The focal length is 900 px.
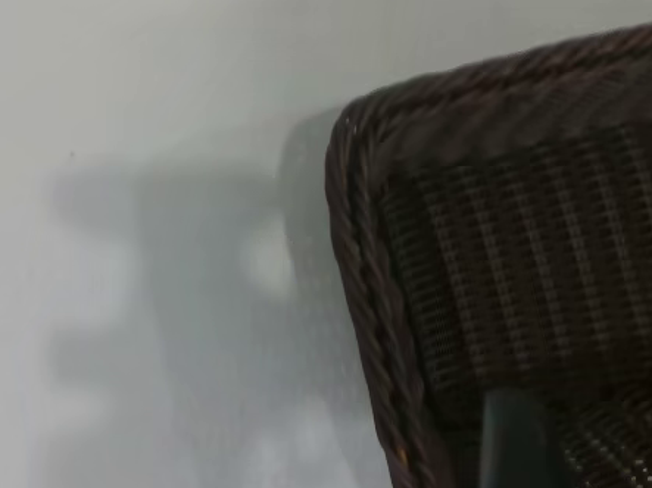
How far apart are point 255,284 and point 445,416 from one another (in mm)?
112

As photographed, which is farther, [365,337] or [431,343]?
[431,343]

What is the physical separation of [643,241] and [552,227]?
48 mm

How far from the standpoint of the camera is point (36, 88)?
42.4cm

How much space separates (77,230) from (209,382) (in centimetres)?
9.5

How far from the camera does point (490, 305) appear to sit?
44.1 cm

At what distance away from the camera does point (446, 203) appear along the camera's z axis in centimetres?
43.7

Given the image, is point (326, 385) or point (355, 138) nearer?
point (355, 138)

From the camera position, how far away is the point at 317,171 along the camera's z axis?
44.2 centimetres

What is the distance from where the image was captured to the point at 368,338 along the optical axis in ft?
1.114

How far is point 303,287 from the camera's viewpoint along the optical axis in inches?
17.29

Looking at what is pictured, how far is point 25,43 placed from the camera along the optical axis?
0.424 m

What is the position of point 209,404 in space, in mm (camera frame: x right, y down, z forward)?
(-55, 77, 431)

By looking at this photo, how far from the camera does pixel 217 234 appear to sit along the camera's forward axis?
1.424 ft

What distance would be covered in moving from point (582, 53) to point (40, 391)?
0.916 feet

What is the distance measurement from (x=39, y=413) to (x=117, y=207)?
101 mm

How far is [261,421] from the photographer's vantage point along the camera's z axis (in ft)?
1.425

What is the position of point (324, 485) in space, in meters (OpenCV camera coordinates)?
(-0.001, 0.118, 0.437)

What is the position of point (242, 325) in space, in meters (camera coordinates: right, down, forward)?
(-0.040, 0.039, 0.434)

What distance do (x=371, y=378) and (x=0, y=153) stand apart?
8.11 inches
